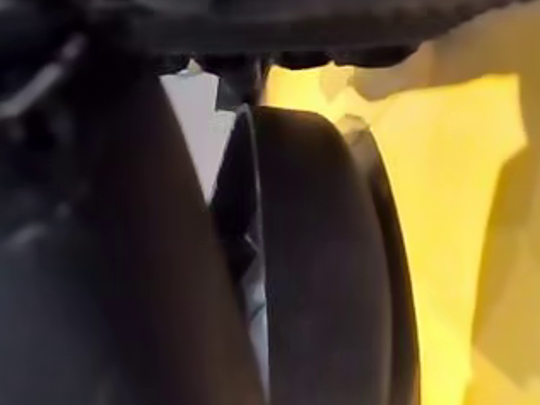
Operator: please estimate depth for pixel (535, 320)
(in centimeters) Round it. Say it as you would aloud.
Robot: Ten centimetres
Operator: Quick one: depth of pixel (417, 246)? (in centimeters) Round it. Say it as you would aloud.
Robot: Fourteen centimetres
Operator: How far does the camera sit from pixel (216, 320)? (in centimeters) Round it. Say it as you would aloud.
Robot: Seven centimetres
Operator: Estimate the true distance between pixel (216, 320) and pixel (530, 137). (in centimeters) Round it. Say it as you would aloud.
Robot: Seven centimetres
